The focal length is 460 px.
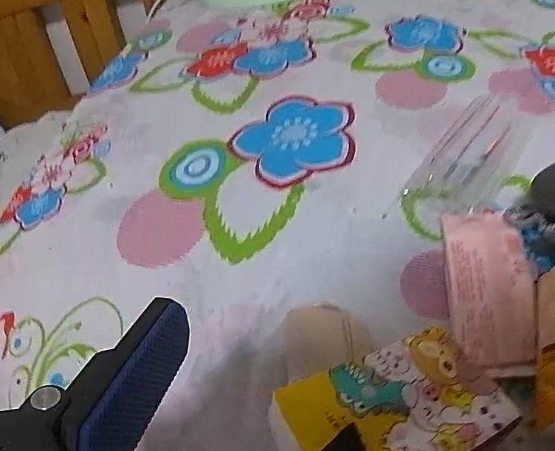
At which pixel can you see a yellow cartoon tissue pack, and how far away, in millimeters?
[392,418], 128 millimeters

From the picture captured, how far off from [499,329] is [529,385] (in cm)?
2.8

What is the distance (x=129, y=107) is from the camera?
0.359 m

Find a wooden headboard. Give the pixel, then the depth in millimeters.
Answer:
(1, 26), 676 millimeters

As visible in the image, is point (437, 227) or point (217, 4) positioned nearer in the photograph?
point (437, 227)

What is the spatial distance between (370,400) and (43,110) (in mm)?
889

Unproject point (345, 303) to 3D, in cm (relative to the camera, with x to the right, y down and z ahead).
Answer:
(3.0, 3.6, 20.3)

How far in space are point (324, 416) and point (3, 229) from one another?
0.875 feet

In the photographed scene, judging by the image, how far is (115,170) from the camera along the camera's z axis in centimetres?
30.4

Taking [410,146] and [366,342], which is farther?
[410,146]

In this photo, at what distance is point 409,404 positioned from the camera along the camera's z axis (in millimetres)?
132

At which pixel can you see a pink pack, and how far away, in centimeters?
(488, 292), 17.9 centimeters

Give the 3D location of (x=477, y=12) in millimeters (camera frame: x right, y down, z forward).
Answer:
(196, -216, 390)

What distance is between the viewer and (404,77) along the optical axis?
0.322 meters

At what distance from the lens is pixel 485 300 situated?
177mm

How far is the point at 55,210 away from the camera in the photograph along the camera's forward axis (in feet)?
0.942

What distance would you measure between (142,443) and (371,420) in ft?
0.344

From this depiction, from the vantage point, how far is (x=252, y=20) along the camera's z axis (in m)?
0.447

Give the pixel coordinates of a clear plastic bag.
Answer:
(466, 145)

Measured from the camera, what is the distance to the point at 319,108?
309 mm

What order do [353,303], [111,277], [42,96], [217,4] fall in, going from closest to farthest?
[353,303]
[111,277]
[217,4]
[42,96]

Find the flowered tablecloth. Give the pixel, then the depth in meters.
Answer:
[296,130], 0.296 meters
